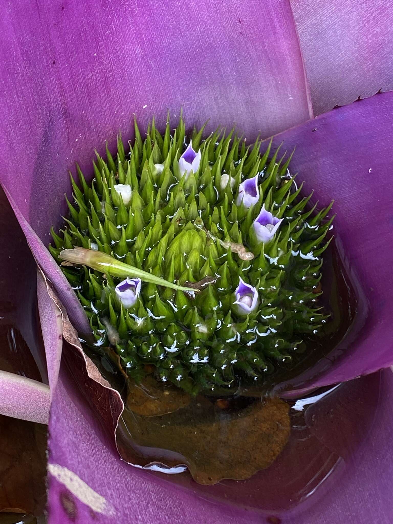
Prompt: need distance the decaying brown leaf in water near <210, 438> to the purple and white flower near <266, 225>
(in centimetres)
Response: 5.6

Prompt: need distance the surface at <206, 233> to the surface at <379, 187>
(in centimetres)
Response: 4.8

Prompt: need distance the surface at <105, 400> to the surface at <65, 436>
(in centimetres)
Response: 1.7

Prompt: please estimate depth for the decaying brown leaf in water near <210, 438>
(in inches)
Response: 7.1

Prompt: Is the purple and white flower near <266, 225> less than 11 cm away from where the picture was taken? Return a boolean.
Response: False

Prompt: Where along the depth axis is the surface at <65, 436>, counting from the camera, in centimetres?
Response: 13.9

